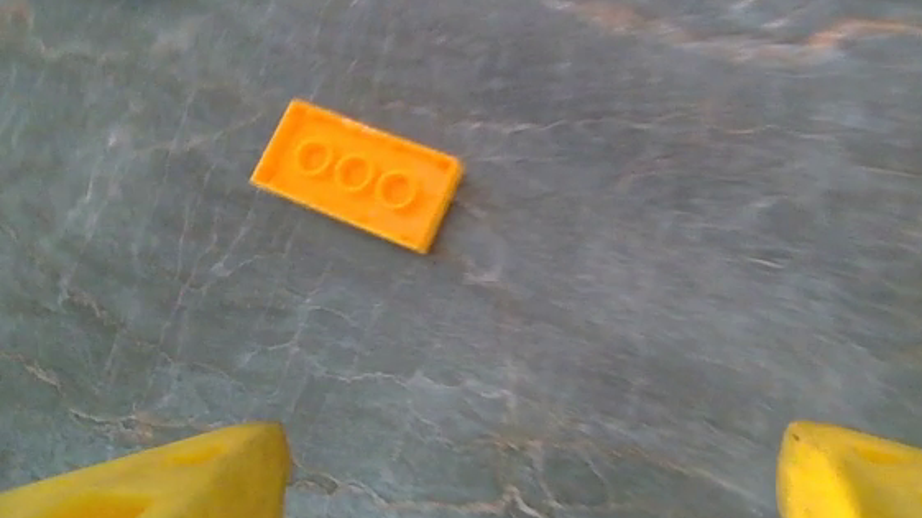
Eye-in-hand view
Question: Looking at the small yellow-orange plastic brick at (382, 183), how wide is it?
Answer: Around 3.2cm.

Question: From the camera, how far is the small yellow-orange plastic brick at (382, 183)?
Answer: Around 20.8cm.

